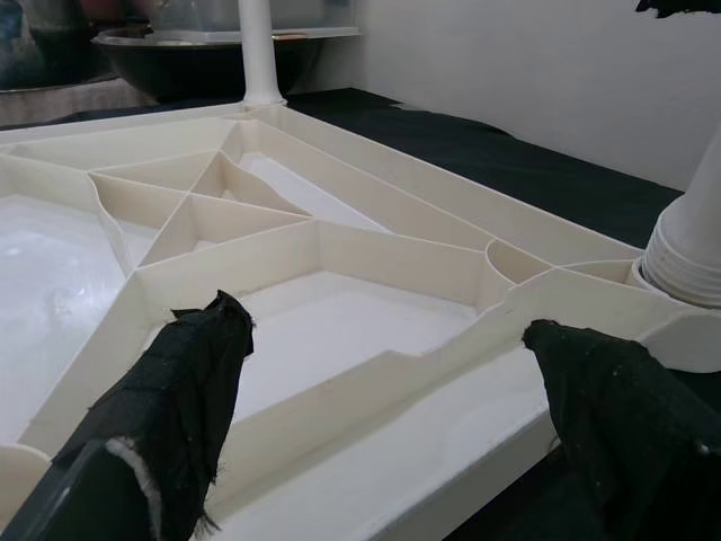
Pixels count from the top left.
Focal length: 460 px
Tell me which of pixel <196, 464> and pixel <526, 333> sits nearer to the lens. Pixel <196, 464>.
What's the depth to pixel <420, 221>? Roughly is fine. 27 centimeters.
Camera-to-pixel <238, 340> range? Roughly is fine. 10 centimeters.
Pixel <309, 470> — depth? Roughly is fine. 14 centimeters.
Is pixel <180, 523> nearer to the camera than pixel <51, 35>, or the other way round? Pixel <180, 523>.
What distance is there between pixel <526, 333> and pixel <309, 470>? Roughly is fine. 8 centimeters.
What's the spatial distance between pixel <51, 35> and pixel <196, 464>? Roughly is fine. 89 centimeters.
